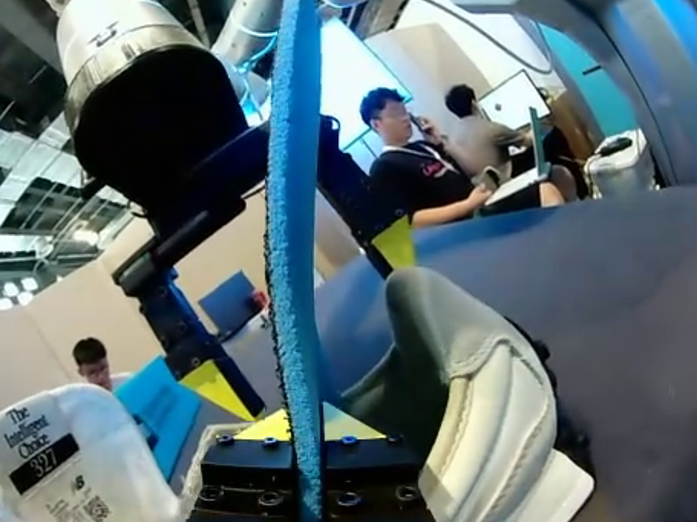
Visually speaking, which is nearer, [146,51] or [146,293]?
[146,51]

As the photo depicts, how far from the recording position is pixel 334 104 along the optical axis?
168.0 centimetres

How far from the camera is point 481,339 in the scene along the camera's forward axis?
9.4 centimetres

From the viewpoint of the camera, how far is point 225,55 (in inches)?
19.89

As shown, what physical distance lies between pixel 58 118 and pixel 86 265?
8.284 ft

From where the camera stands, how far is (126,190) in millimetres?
115

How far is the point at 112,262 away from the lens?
7.185ft

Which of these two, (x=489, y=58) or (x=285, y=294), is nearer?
(x=285, y=294)

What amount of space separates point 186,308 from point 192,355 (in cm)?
2.4

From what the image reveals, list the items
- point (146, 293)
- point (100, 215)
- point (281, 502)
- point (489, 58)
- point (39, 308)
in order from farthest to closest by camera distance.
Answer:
point (100, 215) → point (489, 58) → point (39, 308) → point (146, 293) → point (281, 502)

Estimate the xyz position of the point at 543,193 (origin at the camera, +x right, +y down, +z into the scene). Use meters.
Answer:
(0.663, -0.234, 0.940)

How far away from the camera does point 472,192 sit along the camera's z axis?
1.304 meters

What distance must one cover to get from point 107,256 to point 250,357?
2.334m

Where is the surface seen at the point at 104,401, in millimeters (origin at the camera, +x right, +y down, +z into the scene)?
(-97, 56, 94)

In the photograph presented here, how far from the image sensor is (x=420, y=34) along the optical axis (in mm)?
2255

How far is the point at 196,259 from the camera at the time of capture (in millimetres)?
2260

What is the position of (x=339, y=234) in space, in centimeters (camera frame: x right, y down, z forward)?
(-6.0, -17.4, 217.0)

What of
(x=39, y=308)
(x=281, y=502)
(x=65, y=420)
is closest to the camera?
(x=281, y=502)

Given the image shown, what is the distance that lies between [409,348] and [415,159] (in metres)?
1.337

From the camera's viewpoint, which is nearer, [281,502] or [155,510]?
[281,502]

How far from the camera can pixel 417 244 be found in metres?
0.674

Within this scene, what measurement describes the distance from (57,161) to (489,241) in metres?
5.409

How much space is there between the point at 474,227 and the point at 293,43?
20.07 inches
